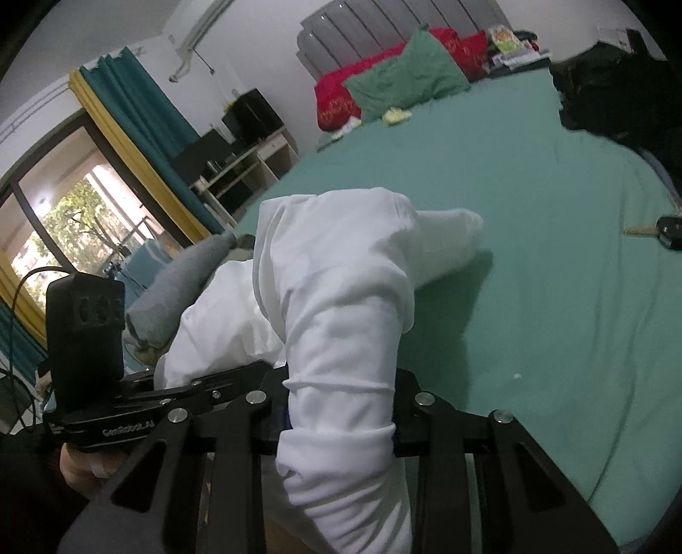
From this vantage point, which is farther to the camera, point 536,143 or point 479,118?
point 479,118

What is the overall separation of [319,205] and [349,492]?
0.362 feet

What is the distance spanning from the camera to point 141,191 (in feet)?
4.597

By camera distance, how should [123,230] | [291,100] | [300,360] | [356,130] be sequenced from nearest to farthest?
[300,360] < [356,130] < [291,100] < [123,230]

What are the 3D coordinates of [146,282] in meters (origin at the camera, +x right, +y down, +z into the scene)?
(-0.927, 0.000, 1.001)

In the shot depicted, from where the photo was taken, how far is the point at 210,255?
50.6cm

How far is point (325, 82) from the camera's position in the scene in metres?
1.318

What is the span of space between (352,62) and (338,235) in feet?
6.499

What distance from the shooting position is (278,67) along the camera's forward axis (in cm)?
151.9

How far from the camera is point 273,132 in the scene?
1.794 m

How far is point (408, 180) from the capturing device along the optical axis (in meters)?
0.425

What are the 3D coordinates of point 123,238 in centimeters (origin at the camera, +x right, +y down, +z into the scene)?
(-265.8, -53.8, 235.4)

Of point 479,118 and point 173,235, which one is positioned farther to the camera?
point 173,235

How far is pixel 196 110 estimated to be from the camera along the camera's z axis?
1.769m

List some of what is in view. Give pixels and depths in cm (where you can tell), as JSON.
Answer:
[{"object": "white garment", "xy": [337, 307], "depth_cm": 8.1}, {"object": "key", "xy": [665, 230]}, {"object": "bed", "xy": [533, 256], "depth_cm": 18.6}]

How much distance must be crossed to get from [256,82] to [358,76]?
1.144 metres

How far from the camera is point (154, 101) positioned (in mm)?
1342
